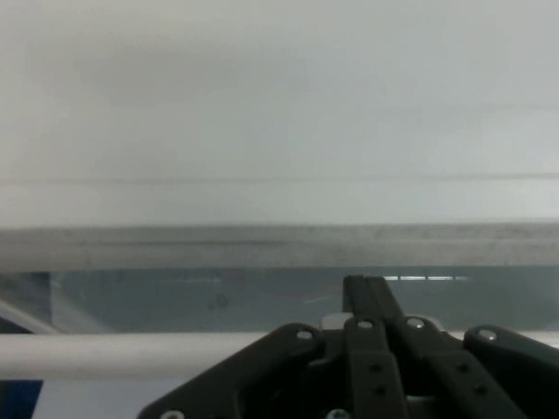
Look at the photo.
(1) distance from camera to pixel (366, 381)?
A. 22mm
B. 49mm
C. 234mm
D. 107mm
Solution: D. 107mm
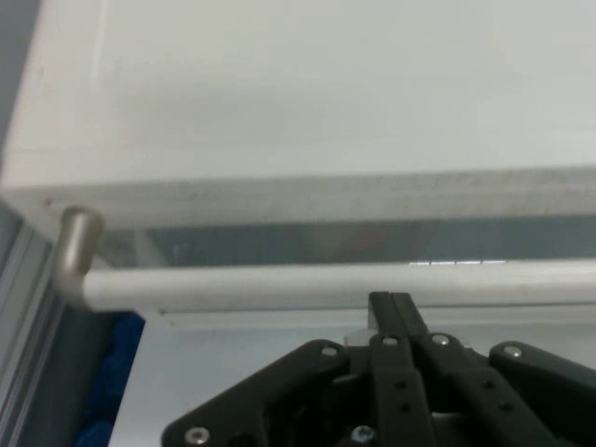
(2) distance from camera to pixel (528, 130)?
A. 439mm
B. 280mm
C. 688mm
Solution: B. 280mm
